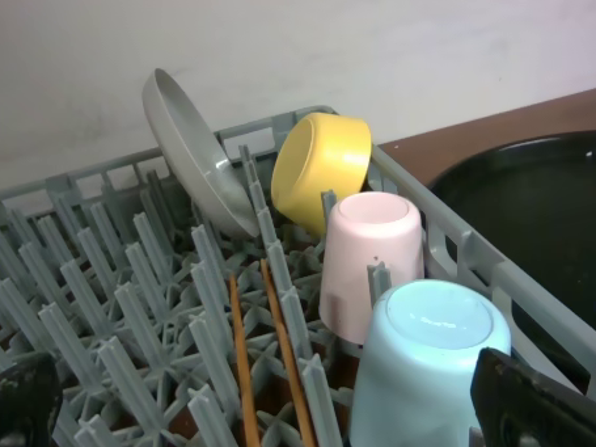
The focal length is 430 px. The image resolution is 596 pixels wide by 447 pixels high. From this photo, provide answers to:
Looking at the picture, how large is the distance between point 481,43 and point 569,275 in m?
0.389

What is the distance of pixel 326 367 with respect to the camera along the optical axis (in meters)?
0.291

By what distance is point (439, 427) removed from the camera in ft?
0.573

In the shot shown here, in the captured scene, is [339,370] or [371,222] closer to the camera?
[371,222]

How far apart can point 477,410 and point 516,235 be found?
33.5cm

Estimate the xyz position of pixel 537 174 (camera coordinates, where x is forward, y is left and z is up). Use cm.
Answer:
(47.2, -25.6, 5.2)

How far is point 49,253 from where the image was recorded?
1.472ft

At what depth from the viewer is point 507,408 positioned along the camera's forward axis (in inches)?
3.35

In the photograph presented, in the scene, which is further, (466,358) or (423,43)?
(423,43)

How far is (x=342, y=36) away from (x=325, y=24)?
0.028 m

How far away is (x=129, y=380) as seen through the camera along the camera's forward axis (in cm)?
24.1

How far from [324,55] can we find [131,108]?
0.872ft

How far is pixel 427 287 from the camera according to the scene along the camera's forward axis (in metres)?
0.205

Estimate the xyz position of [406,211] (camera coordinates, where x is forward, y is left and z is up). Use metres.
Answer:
(0.268, -0.067, 0.007)

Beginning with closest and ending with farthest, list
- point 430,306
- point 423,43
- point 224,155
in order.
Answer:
point 430,306 < point 224,155 < point 423,43

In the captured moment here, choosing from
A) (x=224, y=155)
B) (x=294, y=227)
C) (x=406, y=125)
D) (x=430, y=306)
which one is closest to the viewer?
(x=430, y=306)

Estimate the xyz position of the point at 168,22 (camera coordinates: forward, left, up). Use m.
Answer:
(0.515, 0.161, 0.248)

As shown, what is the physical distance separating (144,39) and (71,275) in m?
0.333

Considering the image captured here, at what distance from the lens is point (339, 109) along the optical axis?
60.6cm

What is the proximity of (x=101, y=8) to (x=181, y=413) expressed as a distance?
469 mm

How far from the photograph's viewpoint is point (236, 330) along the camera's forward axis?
1.065ft

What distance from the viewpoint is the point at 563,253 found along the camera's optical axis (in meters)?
0.362

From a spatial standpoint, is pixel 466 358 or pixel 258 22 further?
pixel 258 22
